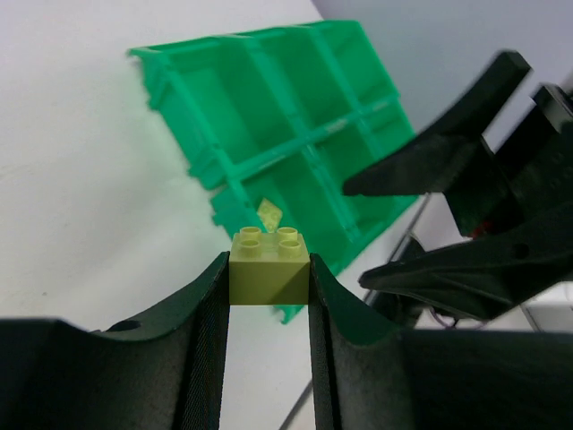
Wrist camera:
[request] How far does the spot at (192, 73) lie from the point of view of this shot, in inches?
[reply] About 17.3 in.
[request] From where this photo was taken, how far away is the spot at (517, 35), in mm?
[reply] About 509 mm.
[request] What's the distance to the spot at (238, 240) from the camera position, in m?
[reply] About 0.146 m.
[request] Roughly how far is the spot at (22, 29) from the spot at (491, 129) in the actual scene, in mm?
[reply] About 672 mm.
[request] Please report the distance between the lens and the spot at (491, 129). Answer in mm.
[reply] About 604 mm.
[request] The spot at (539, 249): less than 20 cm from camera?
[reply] Yes.
